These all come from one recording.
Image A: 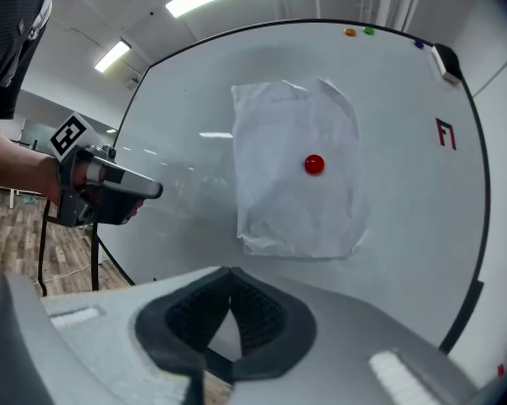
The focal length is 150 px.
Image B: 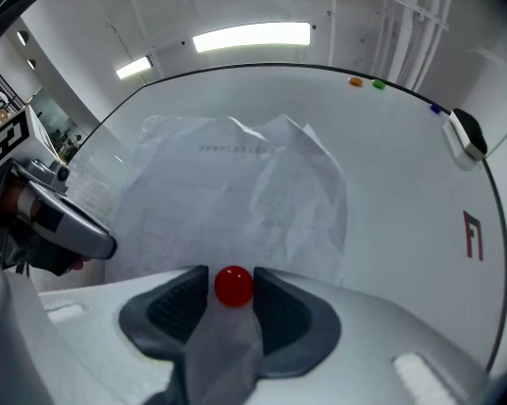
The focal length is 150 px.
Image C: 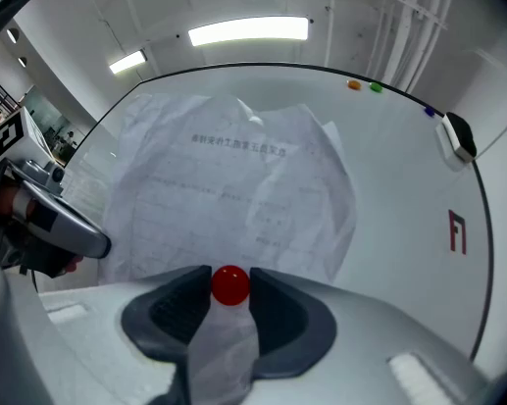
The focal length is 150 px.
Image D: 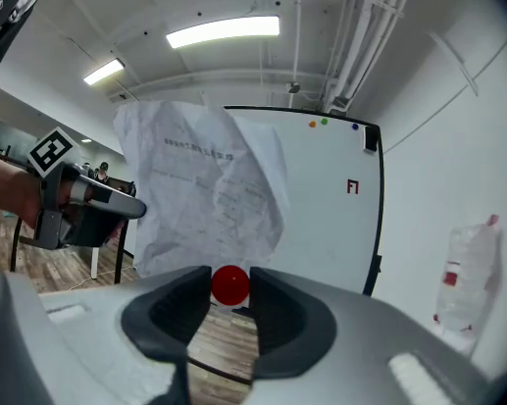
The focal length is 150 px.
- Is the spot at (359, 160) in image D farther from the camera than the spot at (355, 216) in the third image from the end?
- Yes
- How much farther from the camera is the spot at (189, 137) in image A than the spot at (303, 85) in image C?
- 7 centimeters
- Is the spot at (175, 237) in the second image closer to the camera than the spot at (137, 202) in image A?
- Yes
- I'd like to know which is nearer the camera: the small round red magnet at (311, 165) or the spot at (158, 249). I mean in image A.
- The small round red magnet at (311, 165)
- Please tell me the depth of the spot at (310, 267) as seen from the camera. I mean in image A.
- 22 centimeters
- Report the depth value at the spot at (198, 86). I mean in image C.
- 31 centimeters
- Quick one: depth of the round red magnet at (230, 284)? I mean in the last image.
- 11 centimeters
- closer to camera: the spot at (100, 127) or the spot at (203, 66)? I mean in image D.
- The spot at (203, 66)
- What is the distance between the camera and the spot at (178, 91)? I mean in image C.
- 32 centimeters
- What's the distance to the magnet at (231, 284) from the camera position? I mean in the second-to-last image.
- 11 centimeters
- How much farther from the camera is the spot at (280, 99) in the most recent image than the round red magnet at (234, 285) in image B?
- 244 centimeters
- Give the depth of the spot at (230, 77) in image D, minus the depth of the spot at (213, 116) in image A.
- 180 centimeters
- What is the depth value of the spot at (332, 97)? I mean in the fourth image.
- 172 centimeters
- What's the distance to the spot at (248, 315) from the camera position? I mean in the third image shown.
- 12 centimeters
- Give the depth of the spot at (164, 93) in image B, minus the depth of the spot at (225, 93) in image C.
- 7 centimeters
